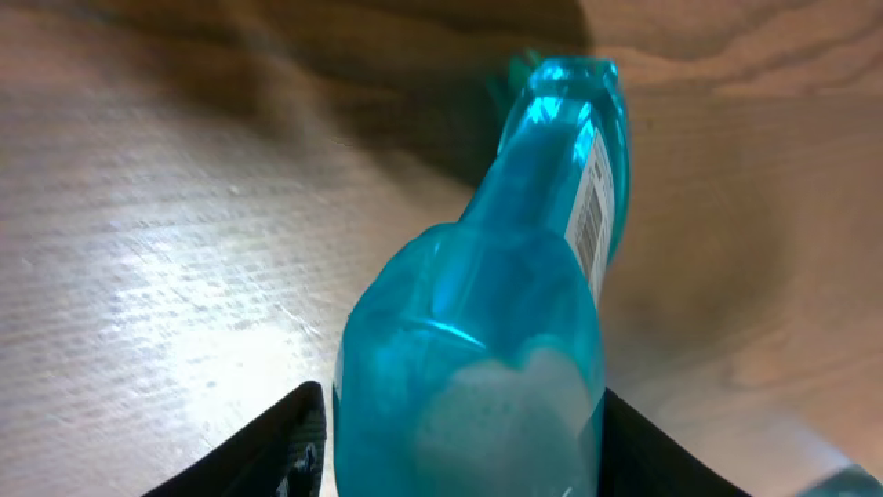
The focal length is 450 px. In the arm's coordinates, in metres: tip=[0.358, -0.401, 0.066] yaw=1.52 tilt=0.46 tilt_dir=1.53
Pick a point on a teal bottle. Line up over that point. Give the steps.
Teal bottle: pixel (471, 372)
Spot straight below the gripper: (348, 263)
Gap right in the image ~ -0.003 m
Gap up in the image ~ 0.024 m, after correcting for the viewing angle (in raw pixels, the point is below the landing spot)
Image right, in the arm's axes = (cos(yaw), sin(yaw)) = (cos(1.52), sin(1.52)) = (0.051, 0.999)
Image up, in the arm's axes = (-sin(yaw), cos(yaw)) = (-0.999, 0.051)
Move = gap right * image right + gap up * image up = -0.003 * (0.051, 0.999) + 0.024 * (-0.999, 0.051) = (-0.024, -0.002) m
Goal = tip + move = (0.358, -0.401) + (-0.024, -0.002) = (0.334, -0.403) m
Distance to move = sqrt((-0.024)**2 + (-0.002)**2) = 0.024 m
Lined up before moving (within 0.02 m)? 0.024 >= 0.02, so no
